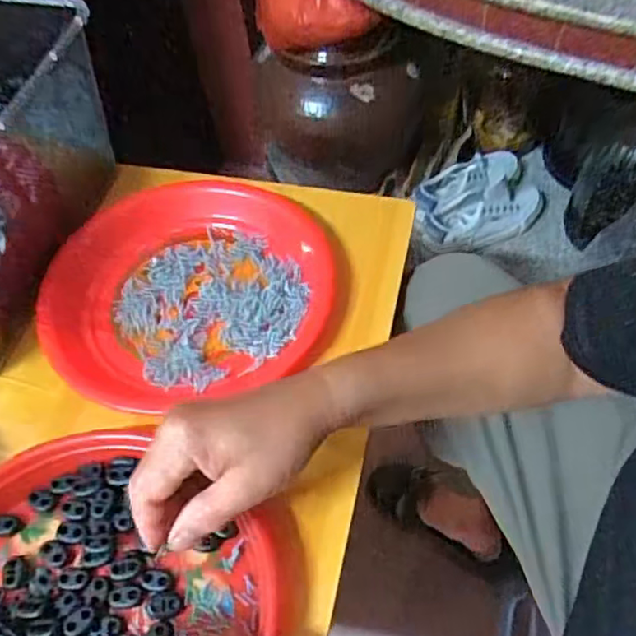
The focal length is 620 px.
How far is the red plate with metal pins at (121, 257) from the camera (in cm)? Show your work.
Endpoints: (38, 292), (338, 292)
True size ≈ 24.4 cm
Size in the image = 338 - 38 = 300 px
Depth = focal length × true size / size in the image = 620 × 24.4 / 300 = 50.4 cm
